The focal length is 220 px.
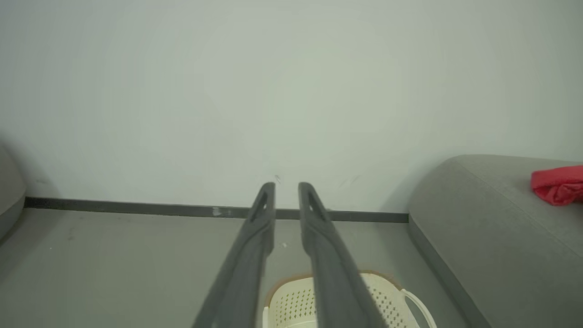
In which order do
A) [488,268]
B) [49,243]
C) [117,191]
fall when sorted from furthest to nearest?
[117,191] > [49,243] > [488,268]

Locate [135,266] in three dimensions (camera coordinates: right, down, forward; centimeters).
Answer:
(-38.1, 27.0, 52.9)

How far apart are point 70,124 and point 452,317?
1.081 m

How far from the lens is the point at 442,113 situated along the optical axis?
59.2 cm

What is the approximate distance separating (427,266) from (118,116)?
0.948m

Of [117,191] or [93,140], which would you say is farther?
[117,191]

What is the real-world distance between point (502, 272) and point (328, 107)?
500 mm

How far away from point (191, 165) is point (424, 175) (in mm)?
715

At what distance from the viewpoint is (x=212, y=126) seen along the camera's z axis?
577mm

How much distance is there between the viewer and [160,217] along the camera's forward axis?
67.4cm

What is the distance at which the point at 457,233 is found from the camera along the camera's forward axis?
520 mm

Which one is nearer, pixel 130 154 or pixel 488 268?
pixel 488 268

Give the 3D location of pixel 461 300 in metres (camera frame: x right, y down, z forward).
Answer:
(0.406, 0.343, 0.504)

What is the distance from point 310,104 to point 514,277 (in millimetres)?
541

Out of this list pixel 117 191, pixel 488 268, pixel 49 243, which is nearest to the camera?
pixel 488 268

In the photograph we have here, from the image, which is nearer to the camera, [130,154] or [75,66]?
[75,66]

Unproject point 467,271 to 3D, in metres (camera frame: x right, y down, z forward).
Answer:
(0.397, 0.256, 0.478)

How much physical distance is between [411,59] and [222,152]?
0.530 m

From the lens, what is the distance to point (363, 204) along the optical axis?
0.759 m

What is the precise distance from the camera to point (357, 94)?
553 mm

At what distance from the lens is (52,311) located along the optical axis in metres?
0.411

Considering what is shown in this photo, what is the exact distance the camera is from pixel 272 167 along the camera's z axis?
0.657 m

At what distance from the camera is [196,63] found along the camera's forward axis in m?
0.492
